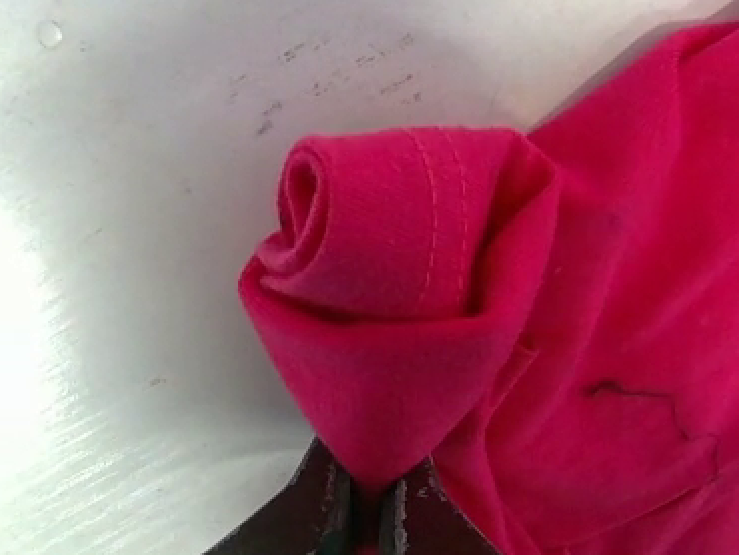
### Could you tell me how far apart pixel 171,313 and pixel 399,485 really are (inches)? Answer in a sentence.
In the real scene, pixel 171,313 and pixel 399,485 are separated by 1.9 in, point to point.

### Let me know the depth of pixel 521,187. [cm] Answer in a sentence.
The camera sees pixel 521,187 at a depth of 12.5 cm.

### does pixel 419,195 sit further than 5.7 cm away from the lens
yes

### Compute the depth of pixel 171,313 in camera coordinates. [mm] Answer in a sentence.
From the viewpoint of this photo, pixel 171,313 is 129 mm away.

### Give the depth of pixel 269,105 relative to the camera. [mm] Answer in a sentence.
Relative to the camera, pixel 269,105 sits at a depth of 118 mm.

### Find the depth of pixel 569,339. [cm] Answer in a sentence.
The camera sees pixel 569,339 at a depth of 14.9 cm.

